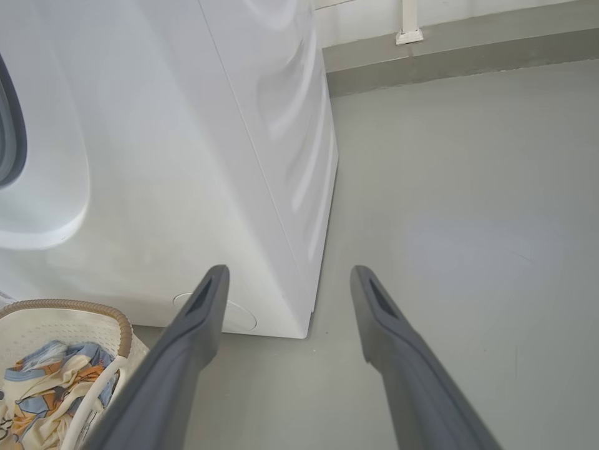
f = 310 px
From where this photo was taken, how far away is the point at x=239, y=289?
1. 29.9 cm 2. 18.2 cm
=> 1. 29.9 cm
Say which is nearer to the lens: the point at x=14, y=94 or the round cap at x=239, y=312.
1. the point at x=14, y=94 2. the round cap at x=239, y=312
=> 1. the point at x=14, y=94
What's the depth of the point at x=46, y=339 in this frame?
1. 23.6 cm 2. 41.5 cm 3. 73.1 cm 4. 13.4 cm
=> 2. 41.5 cm
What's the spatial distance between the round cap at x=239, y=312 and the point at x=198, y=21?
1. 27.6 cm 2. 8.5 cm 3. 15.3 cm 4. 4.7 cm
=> 1. 27.6 cm
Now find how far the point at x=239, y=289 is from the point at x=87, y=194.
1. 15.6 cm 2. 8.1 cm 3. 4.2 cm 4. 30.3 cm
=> 1. 15.6 cm
